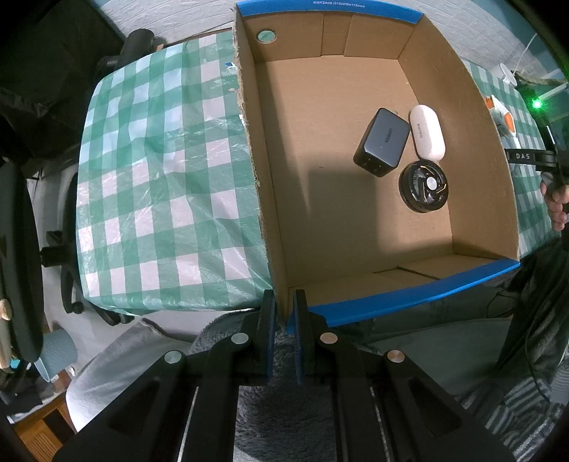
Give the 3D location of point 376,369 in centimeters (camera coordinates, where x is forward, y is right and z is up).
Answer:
(6.3, 3.3, -4.7)

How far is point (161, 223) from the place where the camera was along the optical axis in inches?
9.27

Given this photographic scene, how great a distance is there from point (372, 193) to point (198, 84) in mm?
269

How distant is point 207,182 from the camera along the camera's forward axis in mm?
235

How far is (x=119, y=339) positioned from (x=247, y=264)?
0.62 m

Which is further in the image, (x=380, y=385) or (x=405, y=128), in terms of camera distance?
(x=405, y=128)

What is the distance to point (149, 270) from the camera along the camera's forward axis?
0.23 metres

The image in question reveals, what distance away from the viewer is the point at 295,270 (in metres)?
0.22

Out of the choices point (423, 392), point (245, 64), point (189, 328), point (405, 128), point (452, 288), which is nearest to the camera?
point (423, 392)

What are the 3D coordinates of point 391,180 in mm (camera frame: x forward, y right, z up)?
(221, 123, 67)

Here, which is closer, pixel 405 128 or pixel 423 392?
pixel 423 392

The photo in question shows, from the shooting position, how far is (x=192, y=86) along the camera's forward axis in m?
0.23

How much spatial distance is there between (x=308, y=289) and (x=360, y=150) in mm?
145

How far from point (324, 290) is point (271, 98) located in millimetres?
223

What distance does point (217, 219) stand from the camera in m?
0.23

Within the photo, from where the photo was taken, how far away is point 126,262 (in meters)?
0.23

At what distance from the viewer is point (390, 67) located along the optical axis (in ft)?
0.70

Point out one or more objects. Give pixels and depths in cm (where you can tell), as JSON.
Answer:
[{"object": "cardboard box", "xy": [263, 185]}, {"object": "black round disc", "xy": [423, 187], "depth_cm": 19.4}, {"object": "white oval case", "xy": [427, 133], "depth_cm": 18.5}, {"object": "dark grey charger", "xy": [382, 142], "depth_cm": 18.4}]
